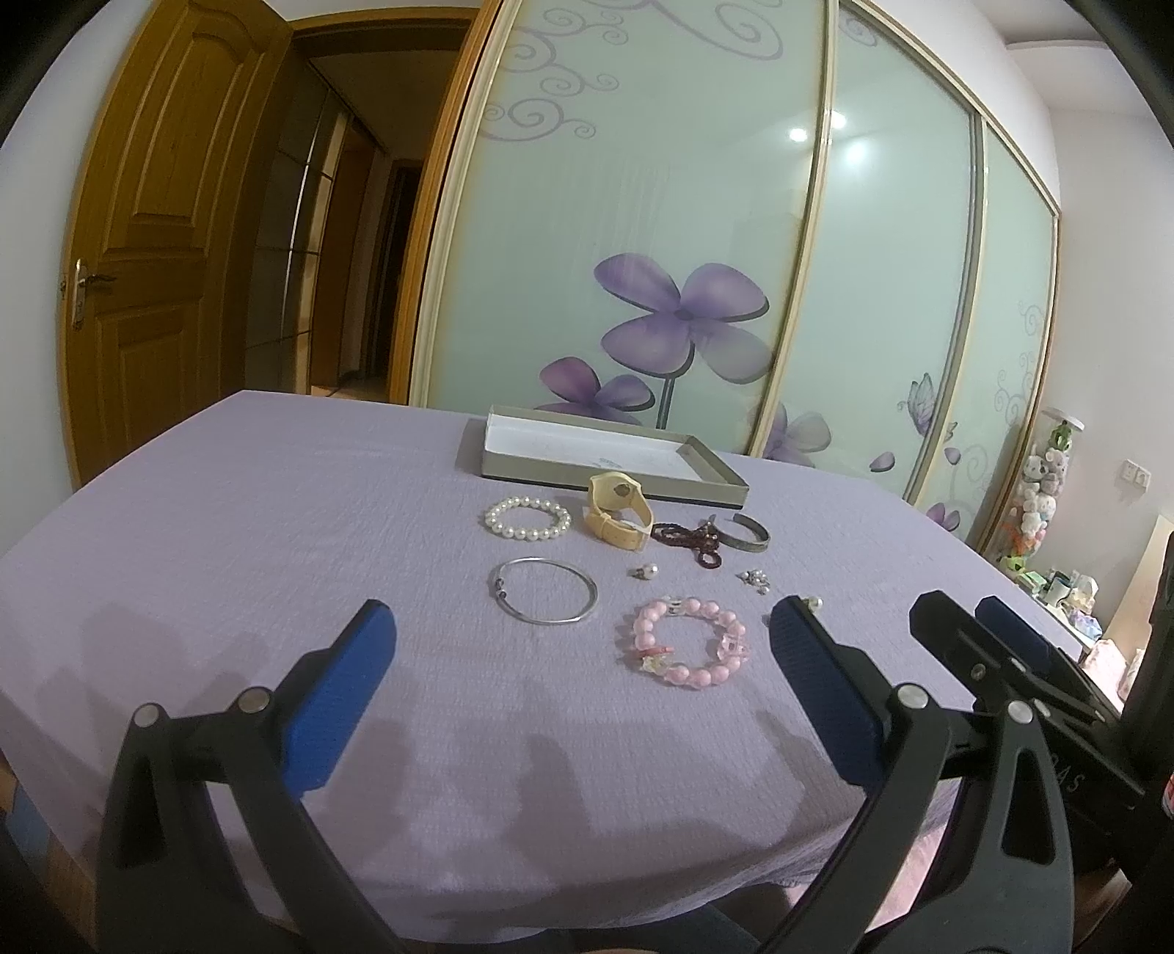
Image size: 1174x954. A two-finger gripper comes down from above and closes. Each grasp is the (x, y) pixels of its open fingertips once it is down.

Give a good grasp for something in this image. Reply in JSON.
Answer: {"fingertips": [[630, 611], [750, 673]]}

